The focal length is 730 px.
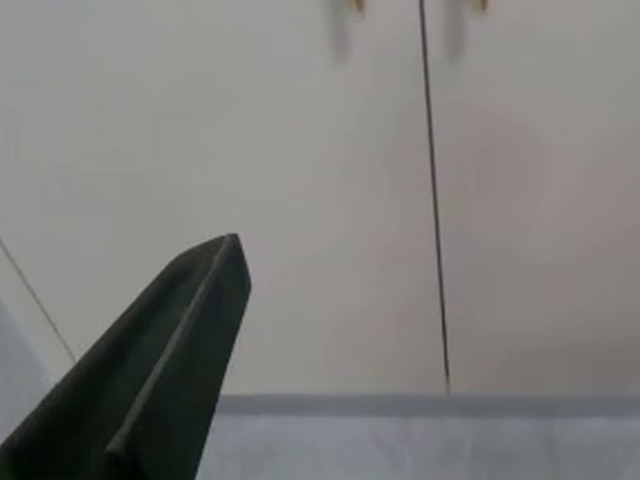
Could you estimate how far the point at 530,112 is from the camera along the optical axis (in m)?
0.545

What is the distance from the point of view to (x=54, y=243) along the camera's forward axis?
723 millimetres

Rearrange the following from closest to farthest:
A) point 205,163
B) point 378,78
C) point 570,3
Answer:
point 570,3 → point 378,78 → point 205,163

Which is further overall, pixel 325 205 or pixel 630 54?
pixel 325 205

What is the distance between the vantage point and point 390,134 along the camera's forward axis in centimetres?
58.2

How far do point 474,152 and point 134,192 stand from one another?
0.296 metres

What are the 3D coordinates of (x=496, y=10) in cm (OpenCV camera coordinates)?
(12.5, -16.2, 50.2)

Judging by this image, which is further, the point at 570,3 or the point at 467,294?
the point at 467,294

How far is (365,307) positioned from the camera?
0.712 meters

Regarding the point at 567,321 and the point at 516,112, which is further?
the point at 567,321

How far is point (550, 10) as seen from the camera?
1.615 ft

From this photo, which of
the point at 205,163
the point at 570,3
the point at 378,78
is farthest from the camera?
the point at 205,163

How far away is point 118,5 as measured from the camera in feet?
1.826

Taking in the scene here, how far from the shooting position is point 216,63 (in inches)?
22.47

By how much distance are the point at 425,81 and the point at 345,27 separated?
0.070 meters

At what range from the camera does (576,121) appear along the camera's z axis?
0.543 metres

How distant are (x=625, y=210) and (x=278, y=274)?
32.5 cm

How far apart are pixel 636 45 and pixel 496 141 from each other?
0.422 ft

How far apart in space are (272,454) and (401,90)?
0.513 m

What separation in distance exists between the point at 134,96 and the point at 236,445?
1.549 ft

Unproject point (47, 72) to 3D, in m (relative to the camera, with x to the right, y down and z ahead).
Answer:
(-0.202, -0.126, 0.604)

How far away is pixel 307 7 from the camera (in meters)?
0.528

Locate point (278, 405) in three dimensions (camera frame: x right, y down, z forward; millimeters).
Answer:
(-48, 209, 920)
